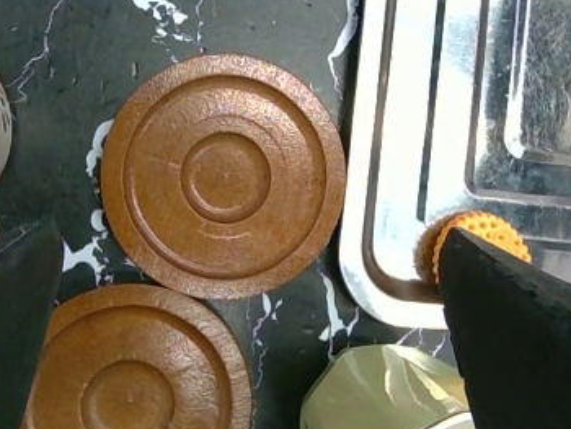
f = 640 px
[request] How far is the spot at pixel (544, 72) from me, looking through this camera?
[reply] 32.5 cm.
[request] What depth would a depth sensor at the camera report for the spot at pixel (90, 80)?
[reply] 27.7 cm.
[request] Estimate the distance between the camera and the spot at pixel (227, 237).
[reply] 28.8 cm.
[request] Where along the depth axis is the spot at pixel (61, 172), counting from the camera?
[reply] 27.7 cm.
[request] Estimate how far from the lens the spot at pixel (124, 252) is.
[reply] 28.2 cm.
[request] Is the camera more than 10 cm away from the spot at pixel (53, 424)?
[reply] Yes.
